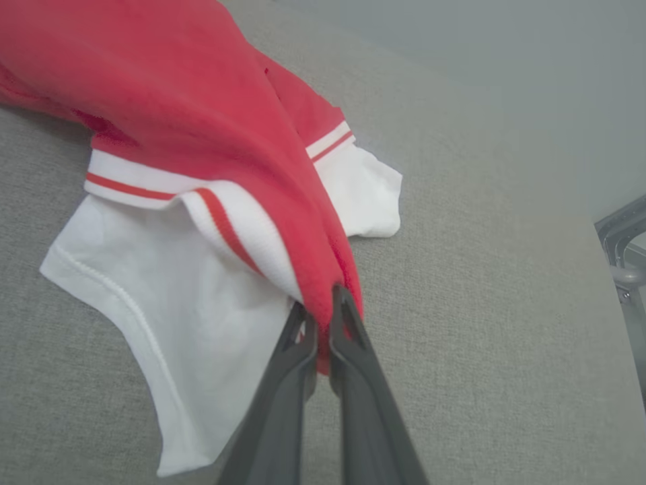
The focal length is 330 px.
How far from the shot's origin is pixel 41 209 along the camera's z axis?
167 mm

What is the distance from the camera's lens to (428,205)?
0.266m

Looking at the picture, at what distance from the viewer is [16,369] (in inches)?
5.59

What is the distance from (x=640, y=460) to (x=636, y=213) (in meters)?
0.773

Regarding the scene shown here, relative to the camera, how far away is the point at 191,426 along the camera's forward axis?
0.146m

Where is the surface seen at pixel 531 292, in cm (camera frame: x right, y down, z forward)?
(16.2, 3.9, 26.0)

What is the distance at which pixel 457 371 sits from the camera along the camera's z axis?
0.699 ft

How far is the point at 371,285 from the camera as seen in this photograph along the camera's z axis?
0.706 feet

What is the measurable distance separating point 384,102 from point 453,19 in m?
0.371

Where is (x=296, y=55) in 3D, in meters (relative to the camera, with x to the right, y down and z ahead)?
(-0.025, -0.173, 0.305)

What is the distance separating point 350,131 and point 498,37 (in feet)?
1.600

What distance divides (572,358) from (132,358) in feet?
0.962

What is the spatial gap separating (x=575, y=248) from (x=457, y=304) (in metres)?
0.159

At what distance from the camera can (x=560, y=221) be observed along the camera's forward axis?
31.5cm

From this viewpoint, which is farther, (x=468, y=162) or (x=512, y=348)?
(x=468, y=162)

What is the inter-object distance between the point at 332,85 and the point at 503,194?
184mm

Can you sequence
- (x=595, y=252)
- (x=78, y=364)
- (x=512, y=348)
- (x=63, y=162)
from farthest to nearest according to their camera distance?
1. (x=595, y=252)
2. (x=512, y=348)
3. (x=63, y=162)
4. (x=78, y=364)

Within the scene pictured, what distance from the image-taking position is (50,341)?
0.489 ft

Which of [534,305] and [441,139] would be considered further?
[441,139]

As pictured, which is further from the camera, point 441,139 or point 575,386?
point 441,139

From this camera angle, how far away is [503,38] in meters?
0.553

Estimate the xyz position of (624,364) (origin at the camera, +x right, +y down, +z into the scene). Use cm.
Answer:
(23.6, 9.6, 25.5)

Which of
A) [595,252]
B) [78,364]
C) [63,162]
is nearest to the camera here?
[78,364]
